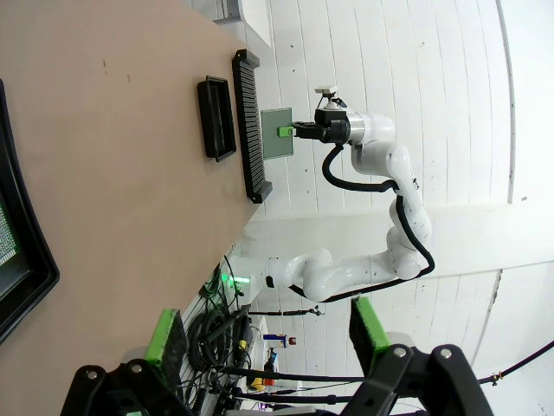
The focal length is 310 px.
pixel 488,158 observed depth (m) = 1.84
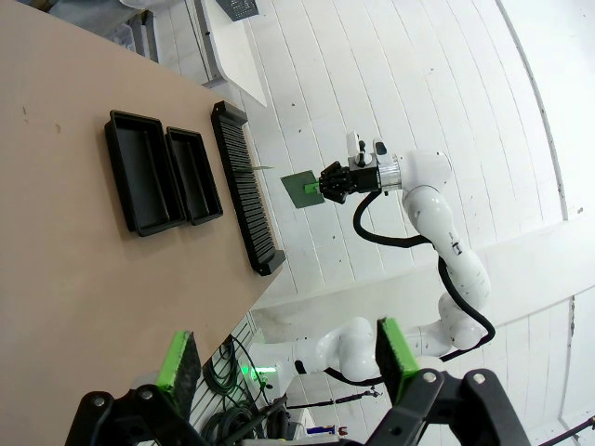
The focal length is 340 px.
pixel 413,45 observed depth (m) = 1.80
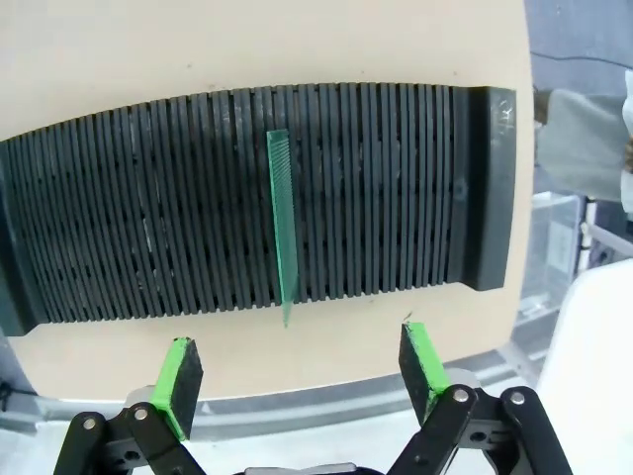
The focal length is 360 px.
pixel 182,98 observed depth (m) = 0.24
